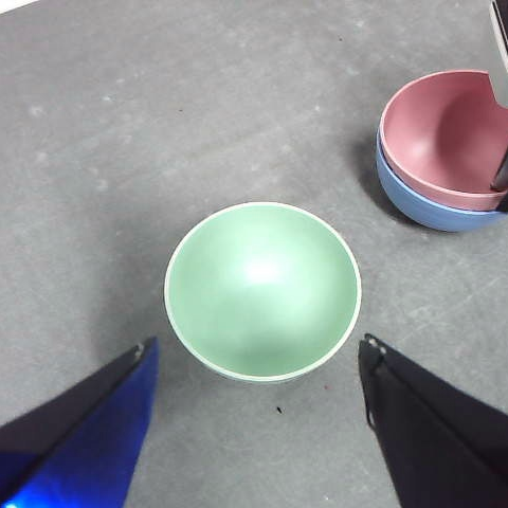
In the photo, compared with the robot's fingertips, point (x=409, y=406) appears lower.
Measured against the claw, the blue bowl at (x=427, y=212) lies right.
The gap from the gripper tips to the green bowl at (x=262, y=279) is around 12.1 in.
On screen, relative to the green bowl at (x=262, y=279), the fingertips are lower.
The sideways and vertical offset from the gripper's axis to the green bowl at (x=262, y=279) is 0.1 in to the right and 4.1 in down.
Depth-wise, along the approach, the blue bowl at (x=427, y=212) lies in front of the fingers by 11.4 in.
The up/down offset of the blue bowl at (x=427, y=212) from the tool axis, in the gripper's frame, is 1.6 in down.
